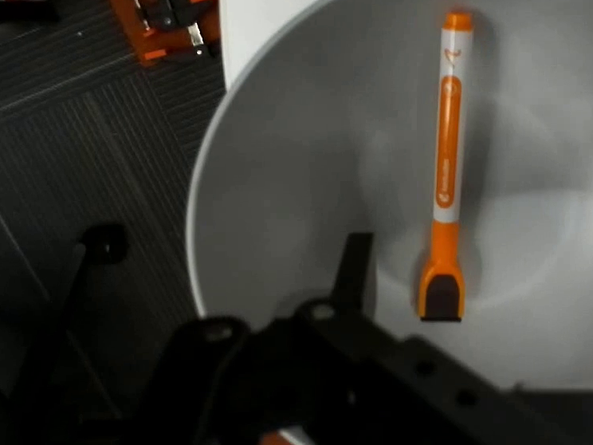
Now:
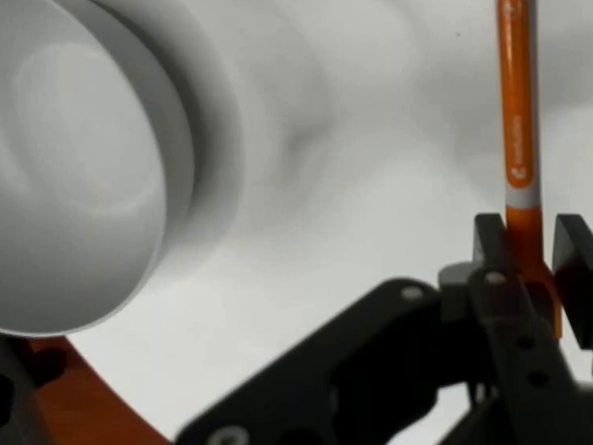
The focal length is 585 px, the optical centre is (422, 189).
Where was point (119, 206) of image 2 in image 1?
[521, 293]
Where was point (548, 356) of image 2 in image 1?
on the gripper
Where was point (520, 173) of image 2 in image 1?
moved
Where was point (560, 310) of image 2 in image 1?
on the gripper
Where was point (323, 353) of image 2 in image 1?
on the gripper
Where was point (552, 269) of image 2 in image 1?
on the gripper
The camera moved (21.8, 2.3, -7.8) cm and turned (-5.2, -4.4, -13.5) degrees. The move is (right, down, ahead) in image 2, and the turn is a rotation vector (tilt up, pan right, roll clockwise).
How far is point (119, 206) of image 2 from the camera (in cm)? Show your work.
Match in image 1: (521, 293)
Lens distortion: small
Without the rotation = (521, 293) rotated by (5.2, 4.4, 13.5) degrees = (545, 266)
Parallax in x = 545 − 119 = 426 px
Pixels from centre = 545 − 422 = 123 px
Depth = (focal length × move right − pixels from centre × move ahead) / parallax = (585 × 21.8 − 123 × (-7.8)) / 426 = (12753 − (-959.4)) / 426 = 13712.4 / 426 = 32.2 cm
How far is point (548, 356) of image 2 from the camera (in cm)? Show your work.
Match in image 1: it moves with the camera, so can't triangulate
Depth ≈ 9.4 cm
